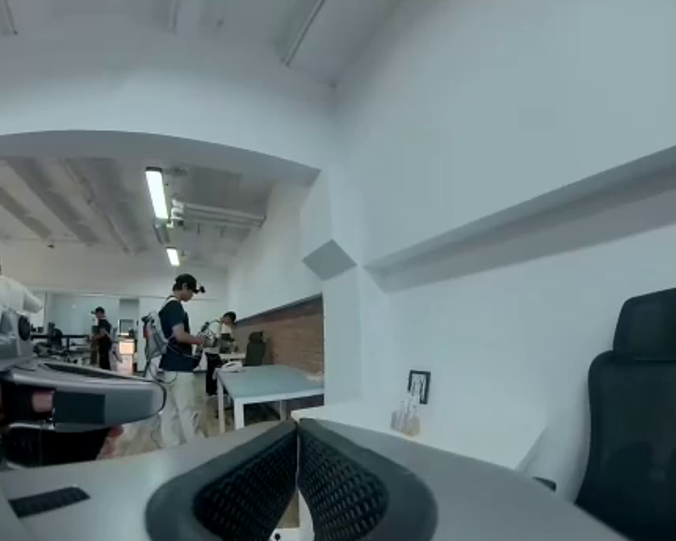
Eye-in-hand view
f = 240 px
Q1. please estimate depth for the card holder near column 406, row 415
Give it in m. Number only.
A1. 0.73

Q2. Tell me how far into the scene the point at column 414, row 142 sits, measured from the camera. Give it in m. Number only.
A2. 1.11

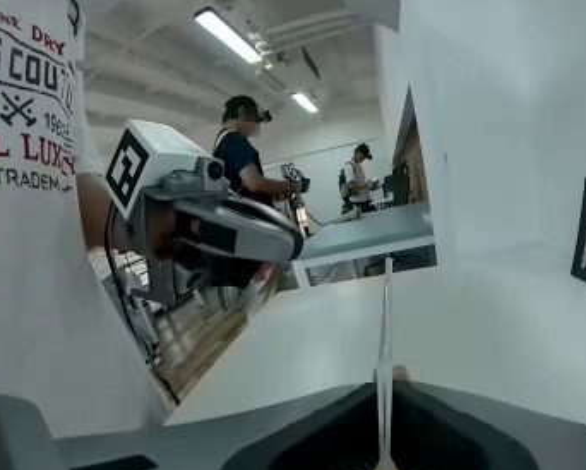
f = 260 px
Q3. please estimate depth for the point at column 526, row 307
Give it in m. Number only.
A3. 0.23

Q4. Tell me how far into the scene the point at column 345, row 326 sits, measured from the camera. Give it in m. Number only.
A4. 0.36

